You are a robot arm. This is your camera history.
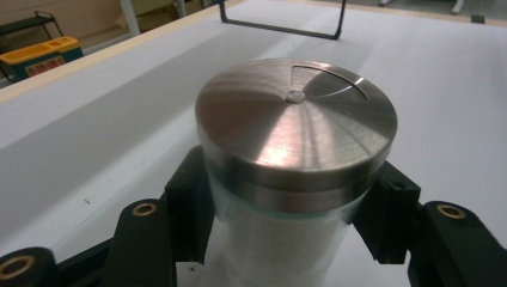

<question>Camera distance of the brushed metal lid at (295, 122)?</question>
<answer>65 millimetres</answer>
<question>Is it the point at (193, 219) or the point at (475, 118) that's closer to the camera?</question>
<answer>the point at (193, 219)</answer>
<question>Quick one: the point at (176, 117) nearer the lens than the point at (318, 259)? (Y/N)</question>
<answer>N</answer>
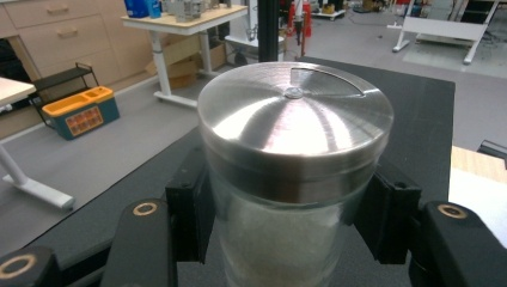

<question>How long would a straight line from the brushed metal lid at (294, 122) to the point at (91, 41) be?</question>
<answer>2511 millimetres</answer>
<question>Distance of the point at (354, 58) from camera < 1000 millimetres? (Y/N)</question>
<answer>N</answer>
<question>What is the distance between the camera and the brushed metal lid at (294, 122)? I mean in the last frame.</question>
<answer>65 millimetres</answer>
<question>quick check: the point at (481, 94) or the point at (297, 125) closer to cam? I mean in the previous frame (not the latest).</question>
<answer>the point at (297, 125)</answer>
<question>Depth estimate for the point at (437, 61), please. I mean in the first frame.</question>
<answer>350 millimetres</answer>
